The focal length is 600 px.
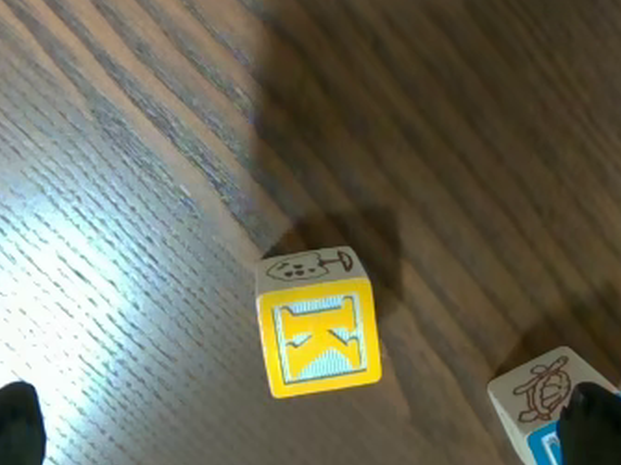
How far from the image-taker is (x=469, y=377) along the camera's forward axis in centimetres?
19.8

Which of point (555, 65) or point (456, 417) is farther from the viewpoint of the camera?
point (456, 417)

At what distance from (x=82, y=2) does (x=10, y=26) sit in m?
0.021

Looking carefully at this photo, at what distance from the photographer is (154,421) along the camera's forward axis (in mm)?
192

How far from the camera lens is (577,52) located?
0.574 ft

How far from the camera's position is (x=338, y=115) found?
0.568 feet

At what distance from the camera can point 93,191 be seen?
6.78 inches

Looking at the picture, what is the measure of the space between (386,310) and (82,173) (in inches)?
3.93

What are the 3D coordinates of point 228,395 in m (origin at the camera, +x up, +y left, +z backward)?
(-0.051, 0.026, -0.192)

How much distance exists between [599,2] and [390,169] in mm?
77

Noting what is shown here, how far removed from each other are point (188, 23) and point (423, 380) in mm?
131

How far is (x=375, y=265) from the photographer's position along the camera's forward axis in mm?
186

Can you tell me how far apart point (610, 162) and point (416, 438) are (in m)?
0.107

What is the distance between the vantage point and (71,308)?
0.591 ft

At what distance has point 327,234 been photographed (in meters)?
0.182

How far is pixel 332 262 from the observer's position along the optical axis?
6.65 inches

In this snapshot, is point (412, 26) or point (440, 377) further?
point (440, 377)

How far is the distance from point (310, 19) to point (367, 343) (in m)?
0.090

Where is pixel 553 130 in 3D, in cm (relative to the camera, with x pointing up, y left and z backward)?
(3.1, -7.3, -18.0)

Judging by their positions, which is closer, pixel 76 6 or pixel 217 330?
pixel 76 6

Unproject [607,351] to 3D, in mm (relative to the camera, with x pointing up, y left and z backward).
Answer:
(-39, -97, -200)
